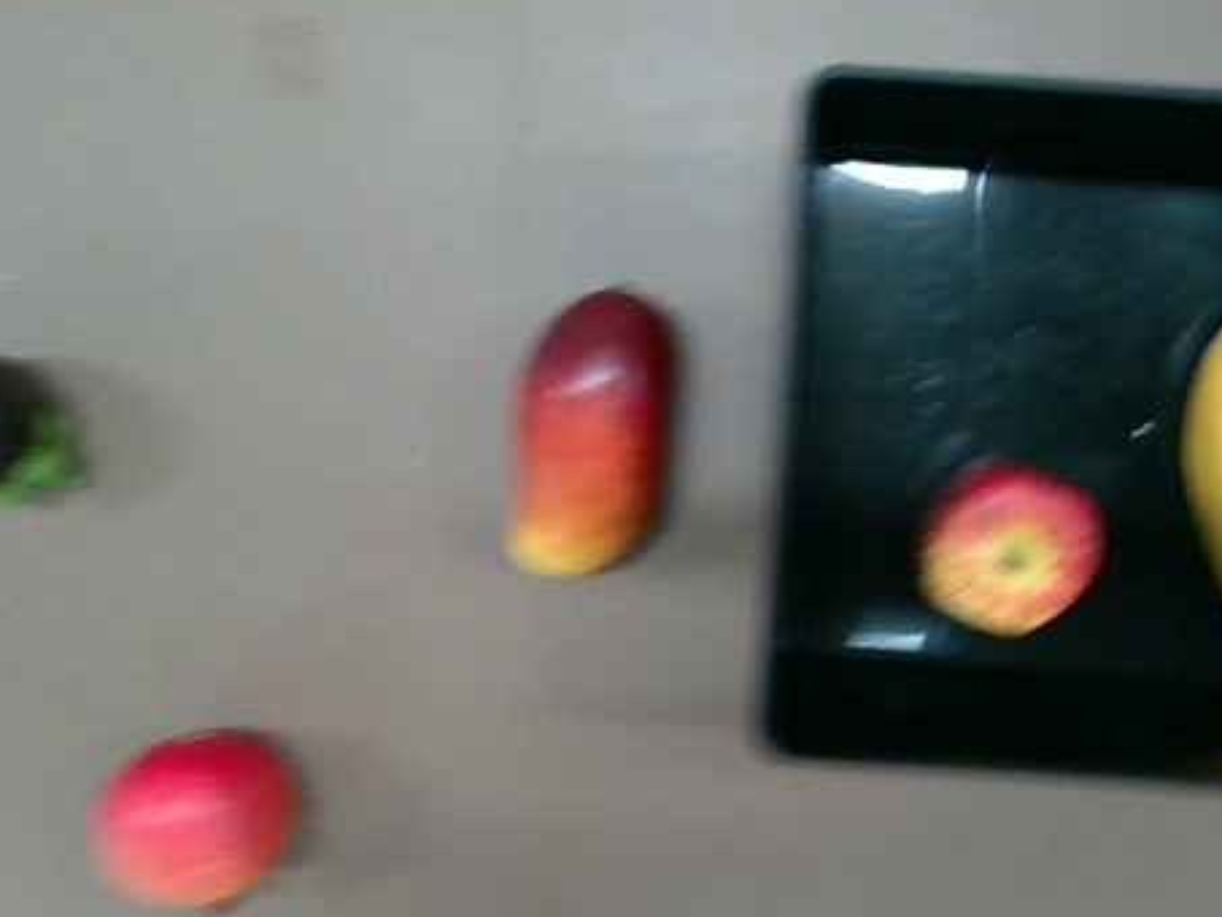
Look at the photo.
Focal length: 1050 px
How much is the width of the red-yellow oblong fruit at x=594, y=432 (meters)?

Maybe 0.063 meters.

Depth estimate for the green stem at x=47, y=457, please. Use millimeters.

The camera is 457 millimeters from the green stem at x=47, y=457.

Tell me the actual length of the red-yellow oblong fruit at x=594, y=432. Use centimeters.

Around 11.5 centimeters, longest side.

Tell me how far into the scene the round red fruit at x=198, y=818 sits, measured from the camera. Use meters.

It's about 0.459 meters away.

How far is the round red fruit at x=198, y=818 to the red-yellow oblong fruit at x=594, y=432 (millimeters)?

I'd say 250 millimeters.

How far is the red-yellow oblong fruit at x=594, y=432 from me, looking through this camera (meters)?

I'd estimate 0.409 meters.

